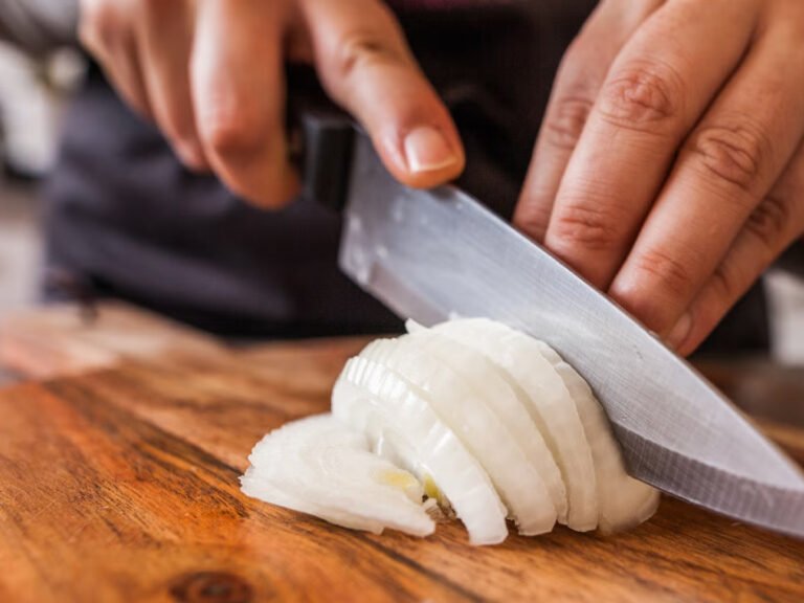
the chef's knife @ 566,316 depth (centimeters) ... 34.9
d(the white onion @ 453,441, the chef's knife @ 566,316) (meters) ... 0.048
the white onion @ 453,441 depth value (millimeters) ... 323
